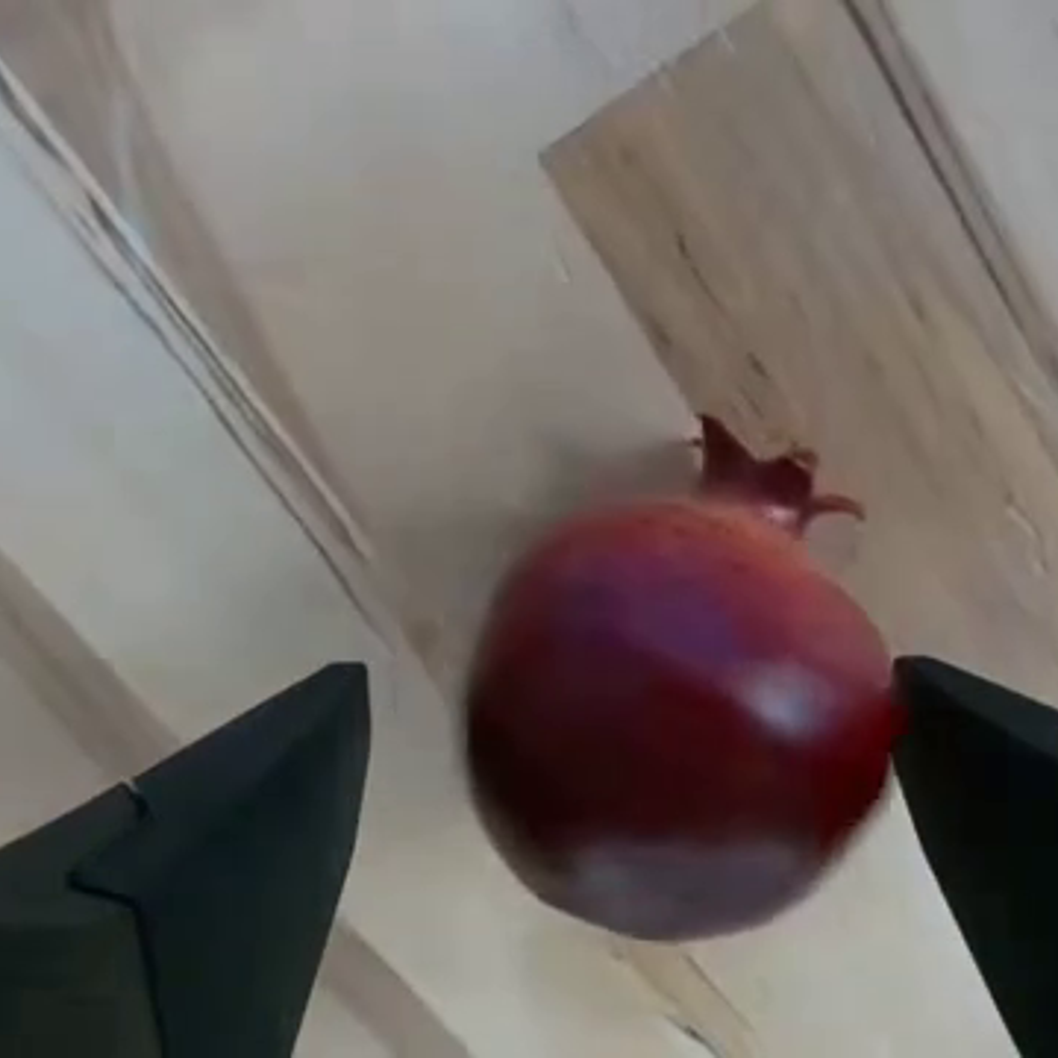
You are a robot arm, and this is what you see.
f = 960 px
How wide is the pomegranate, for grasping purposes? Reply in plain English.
Something like 4.5 cm.
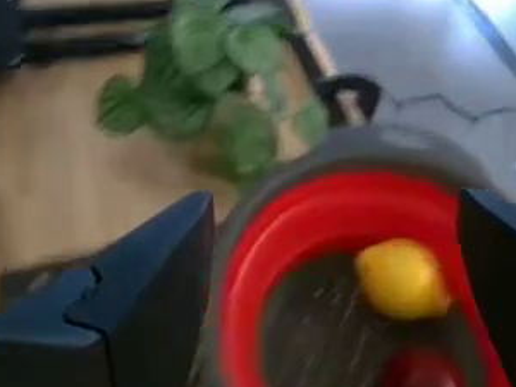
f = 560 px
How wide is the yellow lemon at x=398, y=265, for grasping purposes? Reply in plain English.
Something like 4.5 cm.
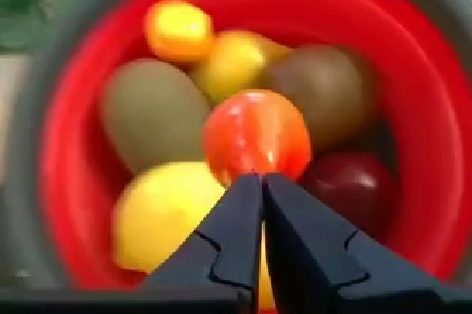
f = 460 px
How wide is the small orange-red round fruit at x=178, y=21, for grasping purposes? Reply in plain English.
Something like 3.2 cm.
